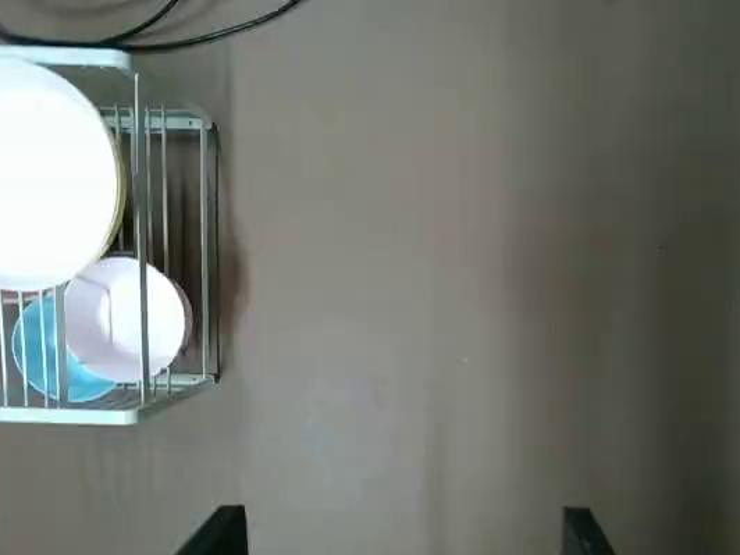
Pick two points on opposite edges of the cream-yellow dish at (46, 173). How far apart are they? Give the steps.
Physical size ≈ 17.0 cm
Edges: (57, 74), (57, 285)
Size in the image = 285 - 74 = 211 px
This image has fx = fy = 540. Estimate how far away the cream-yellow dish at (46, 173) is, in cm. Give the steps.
Distance from the camera = focal length * physical size / size in the image = 540 * 17.0 / 211 = 43.5 cm
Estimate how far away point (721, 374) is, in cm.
63.6
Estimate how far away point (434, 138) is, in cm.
61.4
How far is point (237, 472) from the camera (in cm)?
64.2
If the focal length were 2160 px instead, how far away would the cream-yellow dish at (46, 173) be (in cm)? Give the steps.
Distance from the camera = focal length * physical size / size in the image = 2160 * 17.0 / 211 = 174.0 cm
